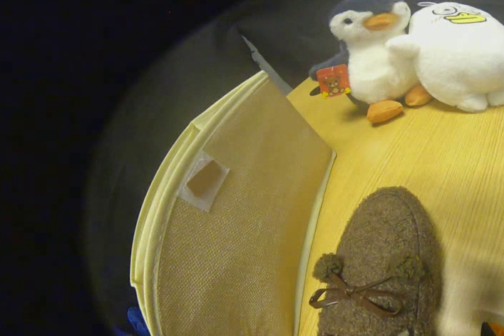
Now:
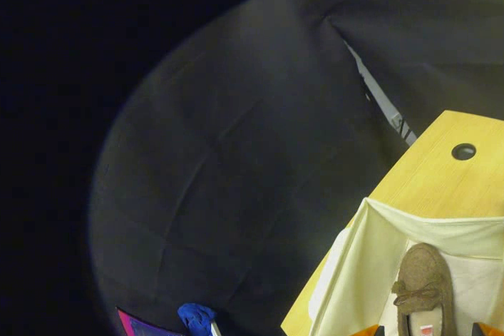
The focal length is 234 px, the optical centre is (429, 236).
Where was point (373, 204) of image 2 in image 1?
[198, 124]
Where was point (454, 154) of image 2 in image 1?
[311, 94]
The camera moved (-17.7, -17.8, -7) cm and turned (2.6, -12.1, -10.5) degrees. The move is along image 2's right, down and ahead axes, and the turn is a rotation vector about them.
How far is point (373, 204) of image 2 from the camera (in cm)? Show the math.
Same point in image 1: (198, 124)
Lens distortion: too large to triangulate
Depth ≈ 29.6 cm
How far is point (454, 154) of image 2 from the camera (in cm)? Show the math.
Same point in image 1: (311, 94)
Lens distortion: too large to triangulate
Depth ≈ 54.0 cm
